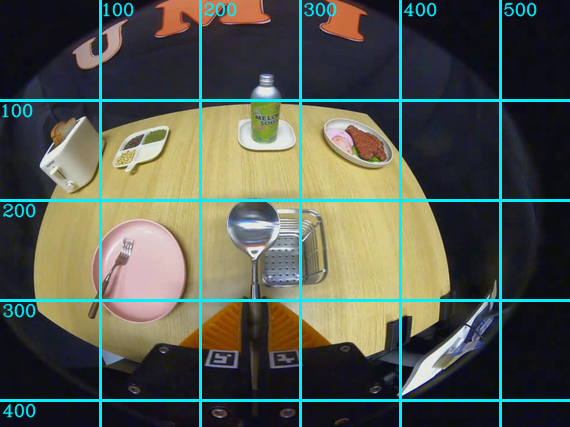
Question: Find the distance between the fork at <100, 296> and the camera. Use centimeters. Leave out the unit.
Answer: 18.5

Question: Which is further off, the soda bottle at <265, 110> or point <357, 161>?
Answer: point <357, 161>

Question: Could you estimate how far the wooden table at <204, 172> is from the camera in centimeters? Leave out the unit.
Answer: 37.7

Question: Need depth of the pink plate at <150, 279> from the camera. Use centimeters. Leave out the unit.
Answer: 25.5

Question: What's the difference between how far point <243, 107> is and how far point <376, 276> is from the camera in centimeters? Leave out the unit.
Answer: 21.7

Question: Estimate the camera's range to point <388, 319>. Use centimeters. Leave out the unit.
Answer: 27.4

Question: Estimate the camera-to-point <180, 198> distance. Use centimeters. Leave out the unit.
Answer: 34.3

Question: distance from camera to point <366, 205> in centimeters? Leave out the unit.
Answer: 38.5

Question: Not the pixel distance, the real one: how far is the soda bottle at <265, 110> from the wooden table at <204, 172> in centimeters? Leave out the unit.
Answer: 19.7

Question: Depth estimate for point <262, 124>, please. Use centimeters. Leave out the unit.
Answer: 37.0

